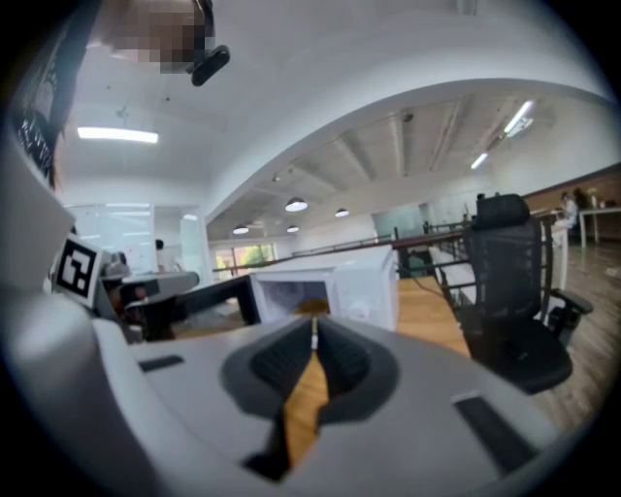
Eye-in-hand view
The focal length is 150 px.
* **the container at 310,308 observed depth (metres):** 0.48
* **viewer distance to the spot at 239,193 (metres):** 2.19
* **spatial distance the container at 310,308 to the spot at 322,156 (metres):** 4.53
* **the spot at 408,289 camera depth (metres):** 0.64
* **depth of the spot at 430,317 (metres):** 0.37
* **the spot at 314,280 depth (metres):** 0.34
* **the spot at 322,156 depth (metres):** 4.01
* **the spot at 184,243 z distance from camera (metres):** 2.50
